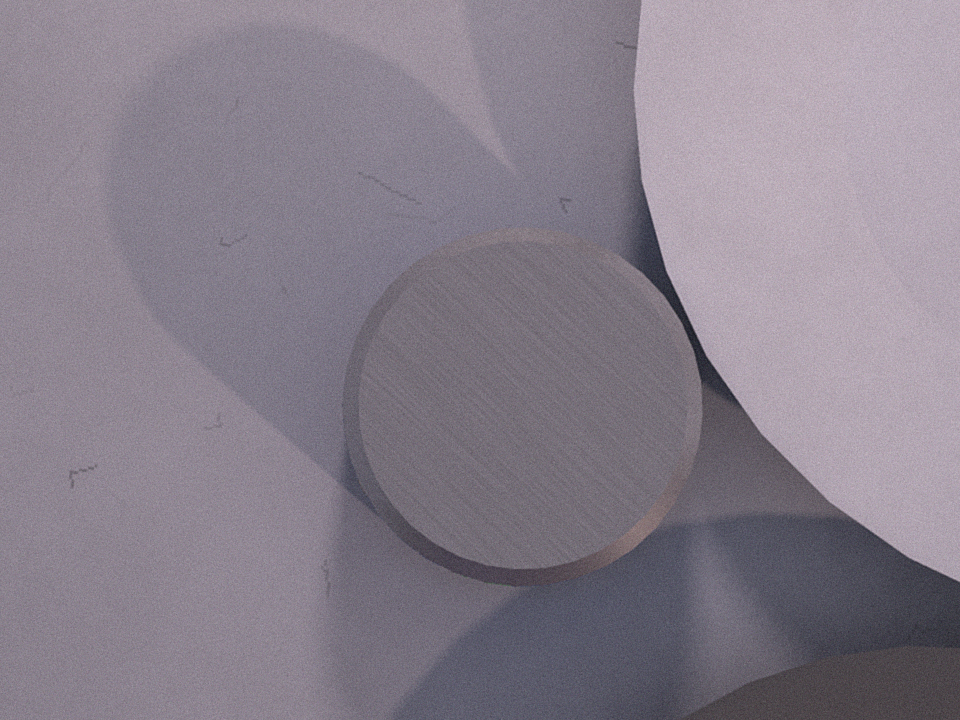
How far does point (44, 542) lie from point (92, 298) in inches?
2.47

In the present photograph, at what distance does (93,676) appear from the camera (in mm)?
448

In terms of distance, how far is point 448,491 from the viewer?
41.8 centimetres

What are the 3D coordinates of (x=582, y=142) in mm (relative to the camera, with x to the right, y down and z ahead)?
(26, -56, 463)

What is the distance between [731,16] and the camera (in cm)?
45.1

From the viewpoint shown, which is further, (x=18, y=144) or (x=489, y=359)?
(x=18, y=144)

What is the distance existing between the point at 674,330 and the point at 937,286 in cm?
7.8

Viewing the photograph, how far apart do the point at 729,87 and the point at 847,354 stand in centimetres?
7.3

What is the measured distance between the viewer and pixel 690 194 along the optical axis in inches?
17.34

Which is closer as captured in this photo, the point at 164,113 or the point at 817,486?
the point at 817,486

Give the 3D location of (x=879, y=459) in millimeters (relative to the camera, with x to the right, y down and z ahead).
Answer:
(97, 24, 436)

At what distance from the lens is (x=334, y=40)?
46.6 centimetres

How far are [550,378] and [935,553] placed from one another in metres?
0.10

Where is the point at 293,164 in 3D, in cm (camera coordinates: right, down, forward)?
(-4.8, -5.0, 46.2)

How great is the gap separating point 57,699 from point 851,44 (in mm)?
260

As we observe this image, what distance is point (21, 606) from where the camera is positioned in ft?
1.48

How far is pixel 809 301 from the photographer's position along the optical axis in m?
0.45

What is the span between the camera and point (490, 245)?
0.42m

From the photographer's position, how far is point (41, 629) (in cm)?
44.9

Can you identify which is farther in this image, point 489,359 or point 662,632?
point 662,632

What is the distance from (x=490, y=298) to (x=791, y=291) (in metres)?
0.08
